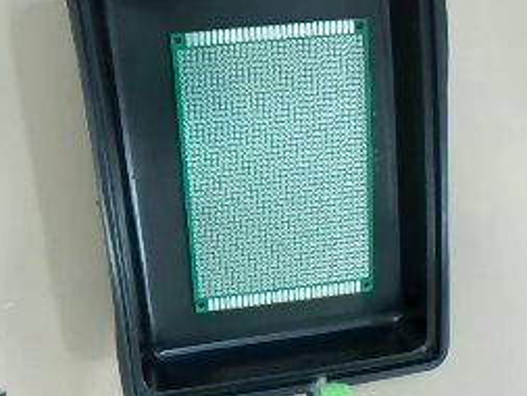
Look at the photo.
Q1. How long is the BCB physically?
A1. about 0.117 metres

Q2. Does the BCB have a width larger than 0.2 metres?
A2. no

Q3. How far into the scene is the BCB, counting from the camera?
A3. about 0.303 metres

